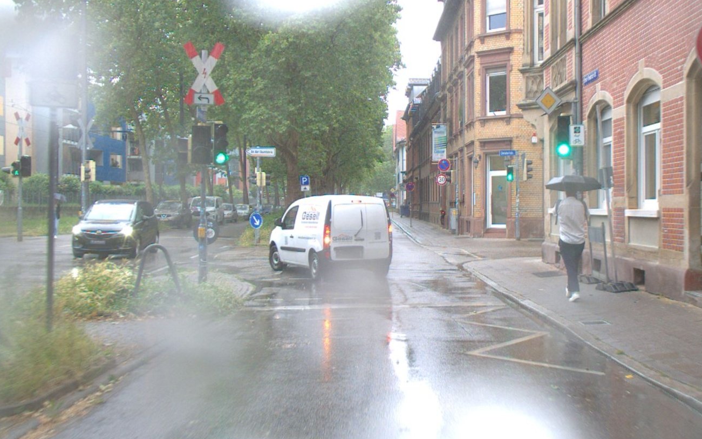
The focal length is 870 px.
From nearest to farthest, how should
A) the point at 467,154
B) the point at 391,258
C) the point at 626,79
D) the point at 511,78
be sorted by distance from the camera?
the point at 626,79 → the point at 391,258 → the point at 511,78 → the point at 467,154

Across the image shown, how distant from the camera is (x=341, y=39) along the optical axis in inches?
1706

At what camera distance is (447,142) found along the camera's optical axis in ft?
164

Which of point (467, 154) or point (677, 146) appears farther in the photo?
point (467, 154)

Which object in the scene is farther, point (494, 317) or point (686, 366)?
point (494, 317)

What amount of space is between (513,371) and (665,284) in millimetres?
5901

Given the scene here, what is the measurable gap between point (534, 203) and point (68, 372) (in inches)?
1180

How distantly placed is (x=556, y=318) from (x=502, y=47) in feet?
84.2

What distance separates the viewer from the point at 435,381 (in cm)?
769

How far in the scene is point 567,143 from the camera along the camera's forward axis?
1756cm

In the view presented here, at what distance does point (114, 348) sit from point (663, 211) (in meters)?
8.48

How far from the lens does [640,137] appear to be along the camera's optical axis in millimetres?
14918

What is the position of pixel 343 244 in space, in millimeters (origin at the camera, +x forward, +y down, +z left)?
(18795, 519, 142)

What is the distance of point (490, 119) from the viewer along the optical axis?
36405 mm

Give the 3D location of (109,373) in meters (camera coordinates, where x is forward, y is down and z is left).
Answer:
(8.06, 1.32, 2.17)

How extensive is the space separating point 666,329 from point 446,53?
43139 mm

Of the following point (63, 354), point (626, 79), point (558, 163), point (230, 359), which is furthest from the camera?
point (558, 163)

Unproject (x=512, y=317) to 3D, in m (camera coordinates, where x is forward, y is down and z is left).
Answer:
(12.28, 1.33, -2.30)

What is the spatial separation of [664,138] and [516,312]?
357cm

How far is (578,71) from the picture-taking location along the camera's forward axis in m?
18.1

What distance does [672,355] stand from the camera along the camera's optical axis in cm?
846

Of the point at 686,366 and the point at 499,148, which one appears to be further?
the point at 499,148

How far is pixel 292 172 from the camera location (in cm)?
4782
